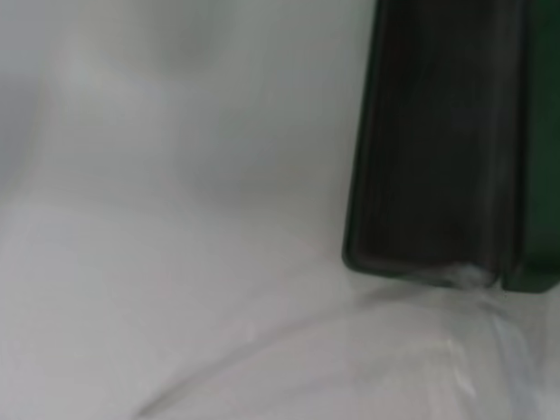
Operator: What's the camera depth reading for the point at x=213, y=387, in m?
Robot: Approximately 0.234 m.
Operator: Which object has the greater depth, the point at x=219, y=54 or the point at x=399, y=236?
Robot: The point at x=219, y=54.
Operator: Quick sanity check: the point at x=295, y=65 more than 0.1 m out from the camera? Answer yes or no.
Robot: Yes.
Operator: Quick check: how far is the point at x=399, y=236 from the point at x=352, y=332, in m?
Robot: Approximately 0.047 m.
